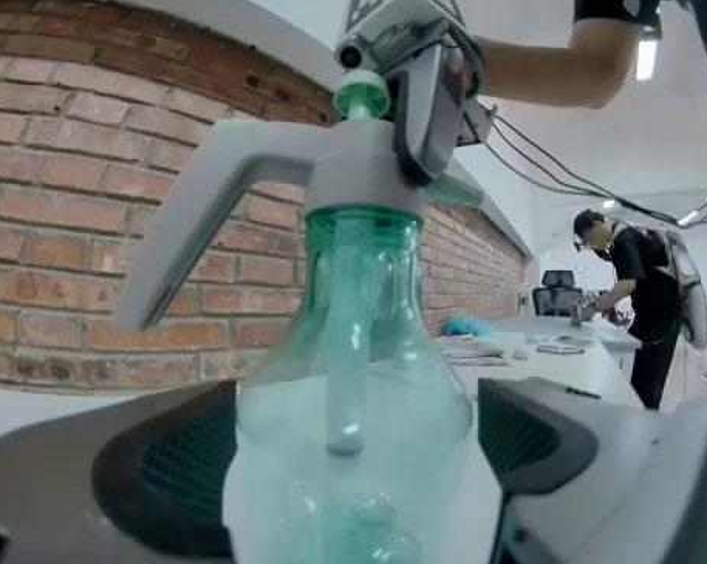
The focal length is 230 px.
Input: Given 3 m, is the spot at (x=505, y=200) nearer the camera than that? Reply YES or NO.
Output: YES
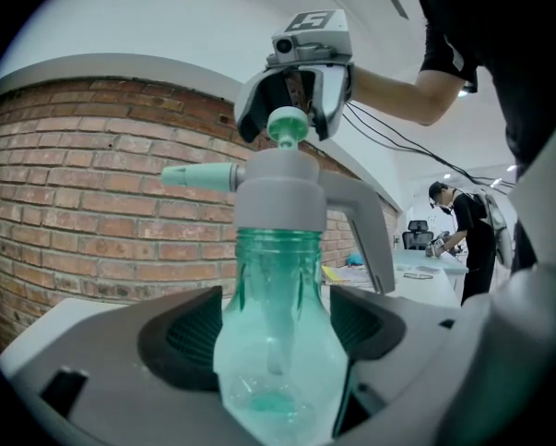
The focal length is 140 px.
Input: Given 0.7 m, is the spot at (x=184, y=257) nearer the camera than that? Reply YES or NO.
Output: YES
